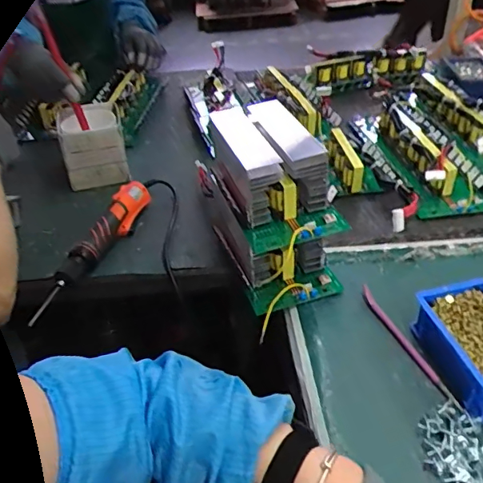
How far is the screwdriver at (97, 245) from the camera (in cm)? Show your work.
Edge pixels: (142, 183), (31, 327)
Physical size across the view: about 26.7 cm
Size in pixels = sqrt((142 - 31)^2 + (327 - 183)^2) = 182 px
Focal length: about 490 px
Distance = focal length * physical size / size in pixels = 490 * 26.7 / 182 = 71.9 cm
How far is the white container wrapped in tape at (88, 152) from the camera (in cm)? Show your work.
Edge pixels: (84, 104), (101, 187)
Physical size across the view: about 14.7 cm
Size in pixels = sqrt((101 - 84)^2 + (187 - 104)^2) = 85 px
Distance = focal length * physical size / size in pixels = 490 * 14.7 / 85 = 84.7 cm
